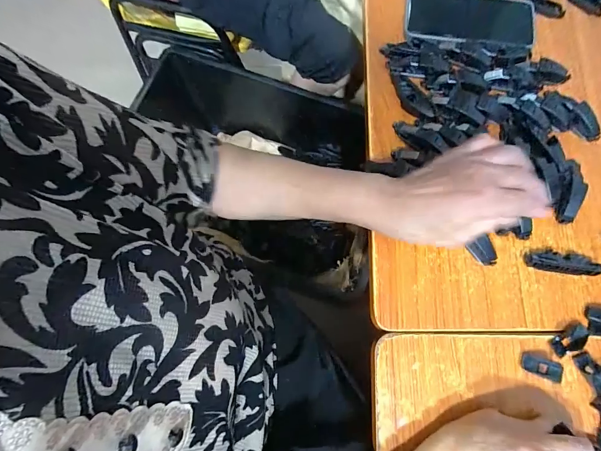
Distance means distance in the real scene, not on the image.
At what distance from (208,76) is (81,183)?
717 millimetres

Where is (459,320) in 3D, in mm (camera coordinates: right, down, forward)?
(166, 99, 321)

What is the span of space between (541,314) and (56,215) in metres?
0.412

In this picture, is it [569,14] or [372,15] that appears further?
[372,15]

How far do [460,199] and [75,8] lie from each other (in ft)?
5.729

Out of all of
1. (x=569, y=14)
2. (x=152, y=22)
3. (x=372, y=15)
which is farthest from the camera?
(x=152, y=22)

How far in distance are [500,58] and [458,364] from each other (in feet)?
1.214

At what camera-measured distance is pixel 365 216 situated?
0.294 metres

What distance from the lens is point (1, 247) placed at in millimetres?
165

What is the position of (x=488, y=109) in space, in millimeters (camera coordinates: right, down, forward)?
(224, -136, 381)

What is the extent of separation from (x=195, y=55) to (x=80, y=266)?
769mm

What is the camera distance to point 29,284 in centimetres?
16.9

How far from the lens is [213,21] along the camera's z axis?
0.713 meters

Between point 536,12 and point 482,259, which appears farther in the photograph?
point 536,12

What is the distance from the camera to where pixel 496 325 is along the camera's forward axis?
0.316 meters

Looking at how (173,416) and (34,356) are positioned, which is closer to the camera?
(34,356)

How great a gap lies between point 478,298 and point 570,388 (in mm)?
120

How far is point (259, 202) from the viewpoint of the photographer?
1.118 ft

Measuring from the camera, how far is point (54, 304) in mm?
176

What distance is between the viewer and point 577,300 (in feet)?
1.044

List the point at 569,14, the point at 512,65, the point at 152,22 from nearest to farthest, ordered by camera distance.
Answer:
the point at 512,65 < the point at 569,14 < the point at 152,22

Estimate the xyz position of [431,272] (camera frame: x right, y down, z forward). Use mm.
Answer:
(143, 51, 339)

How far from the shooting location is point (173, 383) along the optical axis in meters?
0.228
